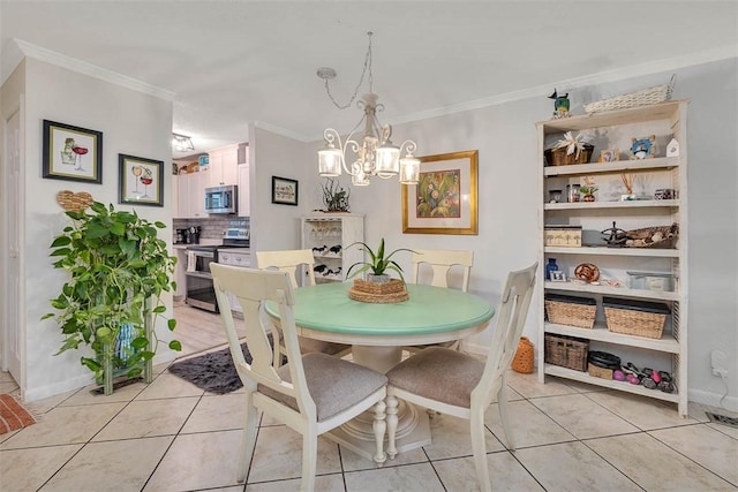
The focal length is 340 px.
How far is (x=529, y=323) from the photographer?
283 cm

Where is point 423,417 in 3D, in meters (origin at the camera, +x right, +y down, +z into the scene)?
(0.32, 0.99, 1.95)

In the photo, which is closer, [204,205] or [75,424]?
[75,424]

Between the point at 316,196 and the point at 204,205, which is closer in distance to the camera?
the point at 316,196

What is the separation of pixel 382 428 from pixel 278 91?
2.61 metres

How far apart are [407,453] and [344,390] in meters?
0.61

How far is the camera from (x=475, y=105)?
9.84ft

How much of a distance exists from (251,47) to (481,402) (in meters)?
2.37

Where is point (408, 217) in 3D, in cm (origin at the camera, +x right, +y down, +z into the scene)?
(40, -29, 342)

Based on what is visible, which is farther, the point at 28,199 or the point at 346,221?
the point at 346,221

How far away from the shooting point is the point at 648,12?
1.81 m

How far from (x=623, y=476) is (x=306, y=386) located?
5.00ft

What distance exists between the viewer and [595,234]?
2.56 meters

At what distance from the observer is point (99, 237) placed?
6.98 feet

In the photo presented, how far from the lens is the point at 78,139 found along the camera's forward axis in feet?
7.70

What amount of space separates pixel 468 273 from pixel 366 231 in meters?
1.53

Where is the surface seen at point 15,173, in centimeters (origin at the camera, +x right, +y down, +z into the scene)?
(-249, -51, 239)

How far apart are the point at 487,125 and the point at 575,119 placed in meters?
0.75

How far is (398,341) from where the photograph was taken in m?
1.38

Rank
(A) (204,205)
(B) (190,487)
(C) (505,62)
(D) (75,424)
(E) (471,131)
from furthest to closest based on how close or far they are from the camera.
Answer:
1. (A) (204,205)
2. (E) (471,131)
3. (C) (505,62)
4. (D) (75,424)
5. (B) (190,487)

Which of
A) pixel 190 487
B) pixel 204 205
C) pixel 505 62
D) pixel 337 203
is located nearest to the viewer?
pixel 190 487

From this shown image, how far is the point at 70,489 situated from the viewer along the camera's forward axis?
1466 millimetres

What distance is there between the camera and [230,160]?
470cm
